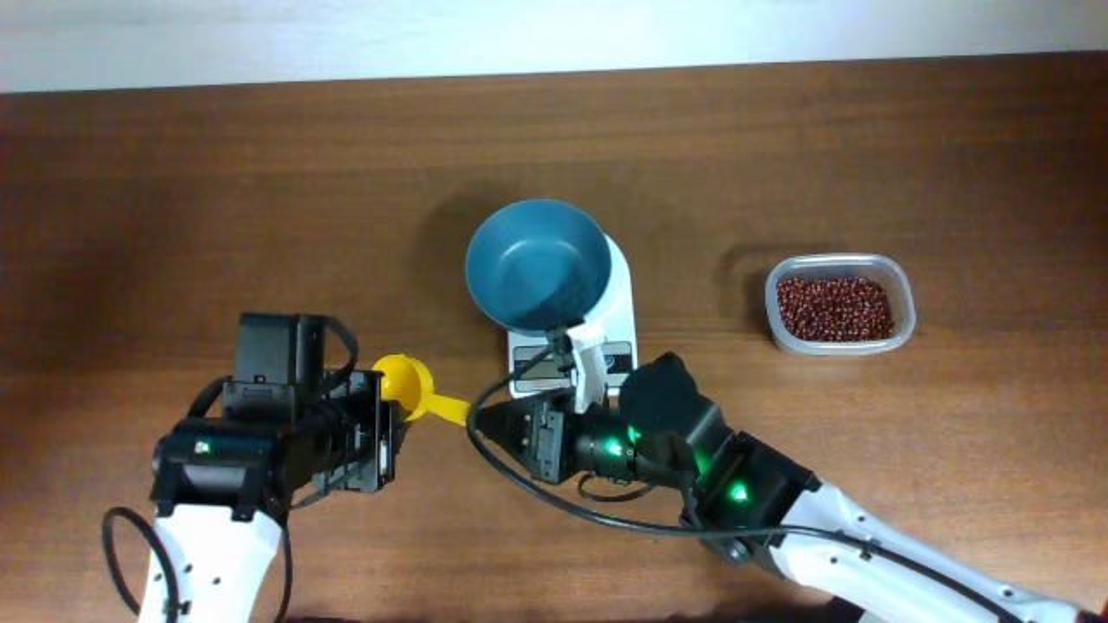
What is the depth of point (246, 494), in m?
0.473
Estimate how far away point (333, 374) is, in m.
0.669
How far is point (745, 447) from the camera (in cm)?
61.1
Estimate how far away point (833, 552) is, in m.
0.516
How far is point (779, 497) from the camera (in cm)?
55.4
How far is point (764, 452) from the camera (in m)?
0.583
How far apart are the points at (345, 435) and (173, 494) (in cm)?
15.8
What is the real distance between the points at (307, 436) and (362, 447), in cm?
11.4
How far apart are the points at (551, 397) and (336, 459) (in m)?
0.175
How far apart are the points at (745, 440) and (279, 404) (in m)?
0.342
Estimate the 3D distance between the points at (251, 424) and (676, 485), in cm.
31.2
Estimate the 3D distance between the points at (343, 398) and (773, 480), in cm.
34.7
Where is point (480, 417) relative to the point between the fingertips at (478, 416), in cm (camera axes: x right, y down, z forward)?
0.2, 0.0, -1.0
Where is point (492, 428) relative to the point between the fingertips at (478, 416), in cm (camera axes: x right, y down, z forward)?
1.4, 0.8, -1.7
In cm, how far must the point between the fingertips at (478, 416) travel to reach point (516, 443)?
4.8
